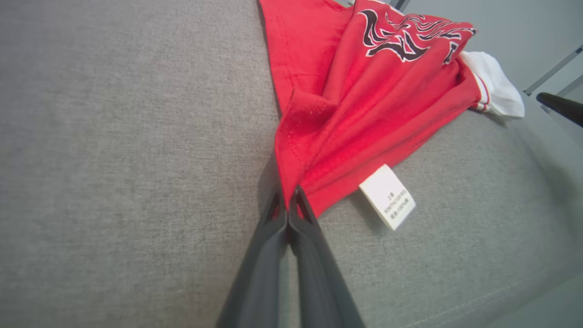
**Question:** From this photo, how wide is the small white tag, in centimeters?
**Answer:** 3

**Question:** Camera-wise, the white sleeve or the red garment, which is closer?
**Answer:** red garment

